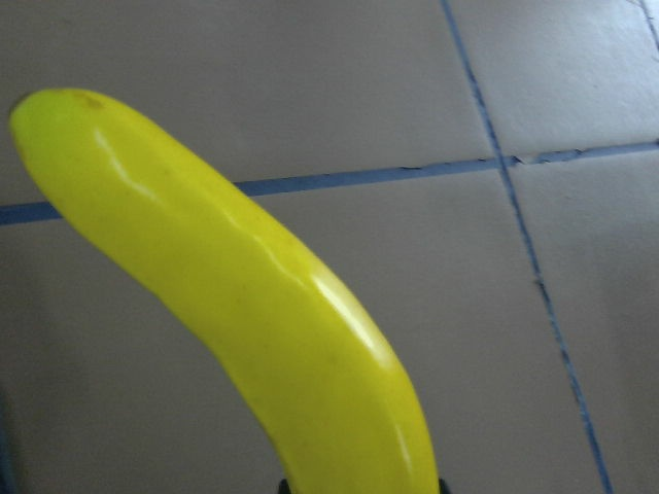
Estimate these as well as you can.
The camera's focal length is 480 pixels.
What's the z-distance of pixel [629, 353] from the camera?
About 49.1 centimeters from the camera.
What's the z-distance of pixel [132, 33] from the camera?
About 29.3 centimeters from the camera.
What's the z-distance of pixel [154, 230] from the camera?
About 11.7 centimeters from the camera.
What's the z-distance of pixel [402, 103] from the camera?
About 40.2 centimeters from the camera.
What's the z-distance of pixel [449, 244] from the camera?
About 39.3 centimeters from the camera.
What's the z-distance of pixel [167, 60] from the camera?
About 30.1 centimeters from the camera.
